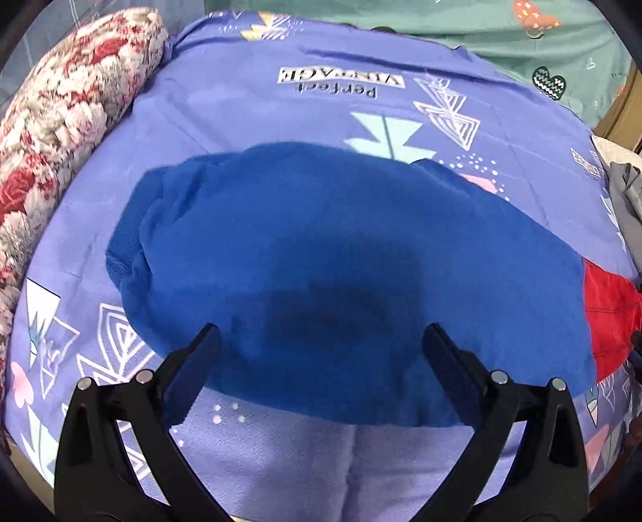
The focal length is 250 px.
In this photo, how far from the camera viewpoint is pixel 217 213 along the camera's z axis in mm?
143

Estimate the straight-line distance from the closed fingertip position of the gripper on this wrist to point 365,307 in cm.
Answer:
2.8

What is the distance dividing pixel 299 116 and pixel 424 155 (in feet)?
0.46

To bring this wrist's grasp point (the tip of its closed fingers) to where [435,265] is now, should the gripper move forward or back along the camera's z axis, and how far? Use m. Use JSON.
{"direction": "forward", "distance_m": 0.022}

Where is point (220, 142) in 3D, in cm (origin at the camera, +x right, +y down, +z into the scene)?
(-10.5, -11.8, 22.4)

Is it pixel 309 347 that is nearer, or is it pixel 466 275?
pixel 309 347

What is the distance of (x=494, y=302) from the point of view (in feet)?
0.48

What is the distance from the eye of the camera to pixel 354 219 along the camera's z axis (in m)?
0.15

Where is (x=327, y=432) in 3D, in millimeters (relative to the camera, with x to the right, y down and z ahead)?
(4, 103, 118)

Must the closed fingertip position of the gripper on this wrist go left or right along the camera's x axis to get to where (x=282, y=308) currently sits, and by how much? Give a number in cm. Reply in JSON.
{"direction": "left", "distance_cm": 2.1}

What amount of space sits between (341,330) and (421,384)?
58 millimetres

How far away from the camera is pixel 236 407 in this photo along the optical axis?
12.4cm

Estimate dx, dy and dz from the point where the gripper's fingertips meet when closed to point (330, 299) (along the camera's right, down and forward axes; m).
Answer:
(0.006, -0.010, 0.008)

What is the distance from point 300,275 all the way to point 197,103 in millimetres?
283

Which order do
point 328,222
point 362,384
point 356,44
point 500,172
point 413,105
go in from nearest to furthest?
point 362,384
point 328,222
point 500,172
point 413,105
point 356,44

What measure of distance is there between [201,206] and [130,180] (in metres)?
0.16

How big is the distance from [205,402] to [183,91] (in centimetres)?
38.6

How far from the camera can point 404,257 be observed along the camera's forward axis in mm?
152

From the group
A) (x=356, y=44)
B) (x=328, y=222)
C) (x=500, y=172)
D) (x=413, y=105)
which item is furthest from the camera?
(x=356, y=44)

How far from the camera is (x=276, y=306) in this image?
0.13 m

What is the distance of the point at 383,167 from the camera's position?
0.17 m

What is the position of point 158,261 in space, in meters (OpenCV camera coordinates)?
(-0.100, 0.004, 0.129)

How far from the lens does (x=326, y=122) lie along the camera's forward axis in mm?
240

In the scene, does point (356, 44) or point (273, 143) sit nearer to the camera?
point (273, 143)

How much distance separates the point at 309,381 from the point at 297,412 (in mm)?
19

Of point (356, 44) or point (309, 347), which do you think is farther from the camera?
point (356, 44)

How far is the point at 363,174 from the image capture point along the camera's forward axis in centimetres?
16.4
